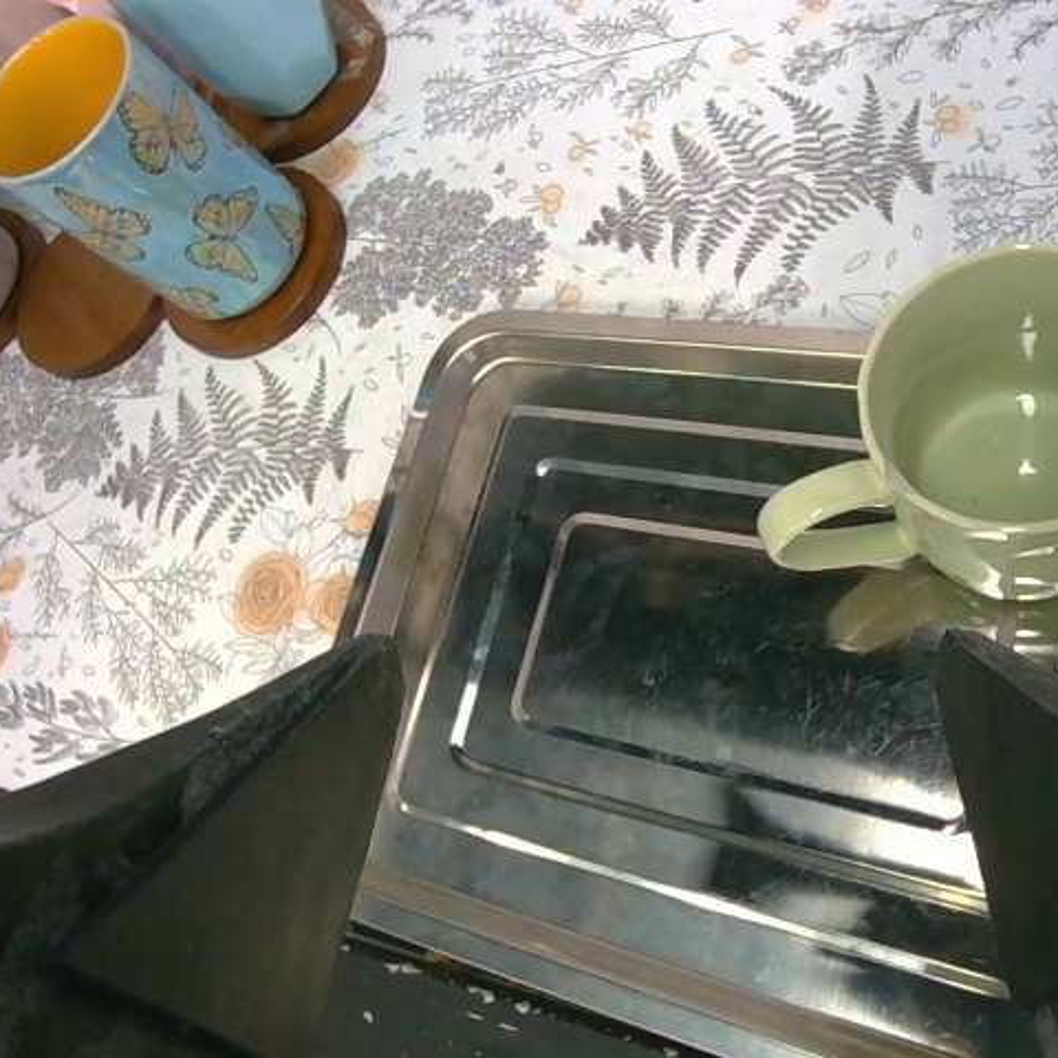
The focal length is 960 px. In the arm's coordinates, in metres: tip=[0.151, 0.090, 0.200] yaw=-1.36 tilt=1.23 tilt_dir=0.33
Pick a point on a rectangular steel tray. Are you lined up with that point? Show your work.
Rectangular steel tray: at (673, 843)
Spot straight below the gripper: (864, 772)
Gap right in the picture ≈ -0.068 m
Gap up in the picture ≈ -0.023 m
Picture right, in the arm's axes = (cos(yaw), sin(yaw)) = (cos(-1.36), sin(-1.36)) = (0.209, -0.978)
Picture up, in the arm's axes = (-sin(yaw), cos(yaw)) = (0.978, 0.209)
Move = gap right × picture right + gap up × picture up = -0.068 × (0.209, -0.978) + (-0.023) × (0.978, 0.209) = (-0.037, 0.062) m
Goal = tip + move = (0.151, 0.090) + (-0.037, 0.062) = (0.114, 0.152) m
Length of the move = √((-0.037)² + 0.062²) = 0.072 m
Lined up (within 0.02 m)? 0.072 ≥ 0.02, so no
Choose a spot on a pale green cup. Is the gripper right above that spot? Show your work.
Pale green cup: at (1030, 375)
Spot straight below the gripper: (864, 772)
Gap right in the picture ≈ 0.069 m
Gap up in the picture ≈ 0.126 m
Picture right, in the arm's axes = (cos(yaw), sin(yaw)) = (cos(-1.36), sin(-1.36)) = (0.209, -0.978)
Picture up, in the arm's axes = (-sin(yaw), cos(yaw)) = (0.978, 0.209)
Move = gap right × picture right + gap up × picture up = 0.069 × (0.209, -0.978) + 0.126 × (0.978, 0.209) = (0.138, -0.041) m
Goal = tip + move = (0.151, 0.090) + (0.138, -0.041) = (0.289, 0.049) m
Length of the move = √(0.138² + (-0.041)²) = 0.144 m
Lined up (within 0.02 m)? 0.144 ≥ 0.02, so no
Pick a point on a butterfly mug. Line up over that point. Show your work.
Butterfly mug: at (109, 148)
Spot straight below the gripper: (864, 772)
Gap right in the picture ≈ -0.264 m
Gap up in the picture ≈ 0.239 m
Picture right, in the arm's axes = (cos(yaw), sin(yaw)) = (cos(-1.36), sin(-1.36)) = (0.209, -0.978)
Picture up, in the arm's axes = (-sin(yaw), cos(yaw)) = (0.978, 0.209)
Move = gap right × picture right + gap up × picture up = -0.264 × (0.209, -0.978) + 0.239 × (0.978, 0.209) = (0.179, 0.308) m
Goal = tip + move = (0.151, 0.090) + (0.179, 0.308) = (0.330, 0.398) m
Length of the move = √(0.179² + 0.308²) = 0.356 m
Lined up before the move (within 0.02 m)? 0.356 ≥ 0.02, so no
